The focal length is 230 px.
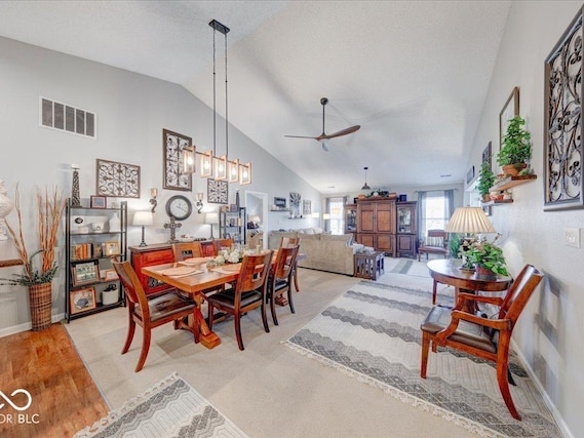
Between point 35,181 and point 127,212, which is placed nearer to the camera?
point 35,181

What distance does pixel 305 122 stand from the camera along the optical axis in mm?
5155

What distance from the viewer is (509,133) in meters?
2.11

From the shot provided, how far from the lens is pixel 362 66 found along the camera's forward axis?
11.5ft

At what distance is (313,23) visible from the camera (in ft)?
9.69

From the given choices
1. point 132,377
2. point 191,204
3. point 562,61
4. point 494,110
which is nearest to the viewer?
point 562,61

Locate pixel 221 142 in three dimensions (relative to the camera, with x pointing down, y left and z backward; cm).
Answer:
(-173, 160, -516)

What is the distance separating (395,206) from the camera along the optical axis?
7418mm

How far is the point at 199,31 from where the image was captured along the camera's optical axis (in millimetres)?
2952

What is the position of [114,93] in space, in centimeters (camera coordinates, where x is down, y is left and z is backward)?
(-189, 268, -344)

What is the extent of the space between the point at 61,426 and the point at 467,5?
5.11 m

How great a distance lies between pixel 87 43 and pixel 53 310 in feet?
11.2

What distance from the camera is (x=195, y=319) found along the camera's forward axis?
234cm

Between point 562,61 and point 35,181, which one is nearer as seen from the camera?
point 562,61

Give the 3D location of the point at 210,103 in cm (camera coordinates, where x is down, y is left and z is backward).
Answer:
(-239, 168, -475)

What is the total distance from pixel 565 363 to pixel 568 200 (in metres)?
0.99

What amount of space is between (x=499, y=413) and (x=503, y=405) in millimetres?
107

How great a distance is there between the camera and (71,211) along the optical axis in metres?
3.07

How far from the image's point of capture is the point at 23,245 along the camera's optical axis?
8.77 ft

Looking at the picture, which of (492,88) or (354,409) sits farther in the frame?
(492,88)

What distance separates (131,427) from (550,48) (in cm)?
379

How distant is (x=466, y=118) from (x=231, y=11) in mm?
4288

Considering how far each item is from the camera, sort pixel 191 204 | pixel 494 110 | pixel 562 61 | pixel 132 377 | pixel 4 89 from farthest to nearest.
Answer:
1. pixel 191 204
2. pixel 494 110
3. pixel 4 89
4. pixel 132 377
5. pixel 562 61
